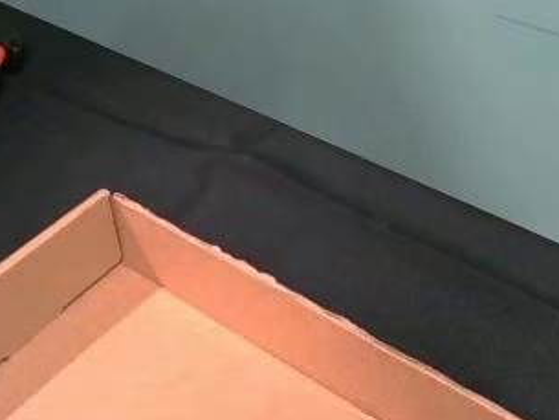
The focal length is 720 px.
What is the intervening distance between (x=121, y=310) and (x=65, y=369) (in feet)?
0.115

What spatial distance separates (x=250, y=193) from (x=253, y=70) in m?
0.463

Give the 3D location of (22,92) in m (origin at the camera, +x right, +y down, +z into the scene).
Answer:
(-0.148, -0.067, 0.411)

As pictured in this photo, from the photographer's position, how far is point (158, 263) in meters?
0.298

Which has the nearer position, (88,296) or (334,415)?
(334,415)

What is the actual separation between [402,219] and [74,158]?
0.169m

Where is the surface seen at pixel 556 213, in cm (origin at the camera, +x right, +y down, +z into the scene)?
(25.0, 0.4, 66.7)

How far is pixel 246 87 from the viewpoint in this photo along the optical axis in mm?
815

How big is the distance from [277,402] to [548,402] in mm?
103

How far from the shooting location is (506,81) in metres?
0.619

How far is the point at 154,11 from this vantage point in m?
0.836

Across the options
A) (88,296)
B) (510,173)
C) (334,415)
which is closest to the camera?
(334,415)

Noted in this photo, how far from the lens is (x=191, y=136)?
1.259ft

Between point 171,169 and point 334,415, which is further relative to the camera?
point 171,169

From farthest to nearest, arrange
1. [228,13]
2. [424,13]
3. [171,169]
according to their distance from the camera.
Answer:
[228,13] → [424,13] → [171,169]

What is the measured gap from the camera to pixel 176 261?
29.0 cm

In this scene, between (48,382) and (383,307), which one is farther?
(383,307)

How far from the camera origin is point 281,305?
0.866 ft

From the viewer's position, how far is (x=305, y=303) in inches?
10.06

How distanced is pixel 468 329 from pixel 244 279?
3.88 inches

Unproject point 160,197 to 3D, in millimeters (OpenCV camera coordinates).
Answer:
(-58, -6, 351)

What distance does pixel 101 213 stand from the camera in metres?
0.292

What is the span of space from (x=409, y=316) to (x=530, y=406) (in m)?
0.058
